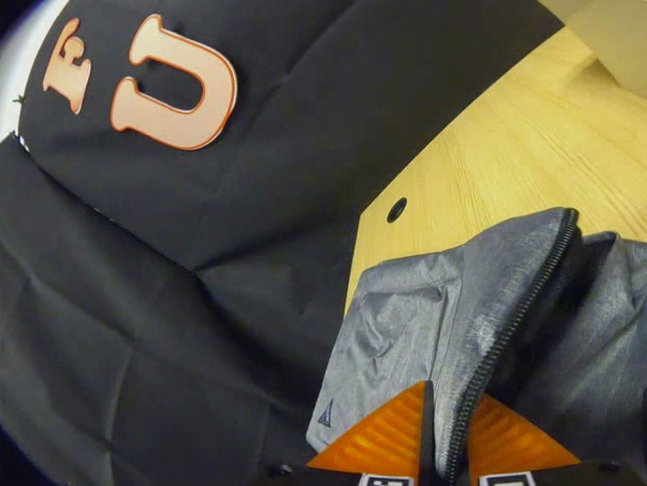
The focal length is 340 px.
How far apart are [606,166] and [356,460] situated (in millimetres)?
312

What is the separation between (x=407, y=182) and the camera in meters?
0.62

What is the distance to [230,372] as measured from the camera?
2.832 feet

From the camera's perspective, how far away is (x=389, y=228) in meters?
0.58

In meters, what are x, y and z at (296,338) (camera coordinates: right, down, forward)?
(-0.094, 0.319, 0.962)

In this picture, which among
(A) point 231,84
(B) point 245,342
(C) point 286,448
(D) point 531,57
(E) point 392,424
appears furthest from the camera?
(B) point 245,342

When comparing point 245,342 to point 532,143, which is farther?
point 245,342

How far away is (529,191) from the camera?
291mm

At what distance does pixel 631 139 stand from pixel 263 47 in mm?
599

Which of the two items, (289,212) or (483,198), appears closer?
(483,198)

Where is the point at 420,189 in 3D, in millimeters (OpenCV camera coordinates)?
(163, -106, 540)

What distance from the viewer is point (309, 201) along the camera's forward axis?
78.4 centimetres

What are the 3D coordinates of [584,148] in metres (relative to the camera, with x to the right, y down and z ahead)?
(0.248, -0.112, 0.239)

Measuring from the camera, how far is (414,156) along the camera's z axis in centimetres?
65.7

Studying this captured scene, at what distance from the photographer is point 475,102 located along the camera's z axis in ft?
1.74

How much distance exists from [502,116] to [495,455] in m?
0.50

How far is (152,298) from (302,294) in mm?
480

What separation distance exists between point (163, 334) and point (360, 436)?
945mm

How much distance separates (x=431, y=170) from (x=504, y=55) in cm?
29.9

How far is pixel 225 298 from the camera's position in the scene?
1006 millimetres

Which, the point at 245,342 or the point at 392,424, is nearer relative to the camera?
the point at 392,424

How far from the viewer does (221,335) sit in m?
0.93

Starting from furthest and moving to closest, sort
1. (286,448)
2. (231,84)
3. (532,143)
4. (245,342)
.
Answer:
(245,342)
(286,448)
(231,84)
(532,143)
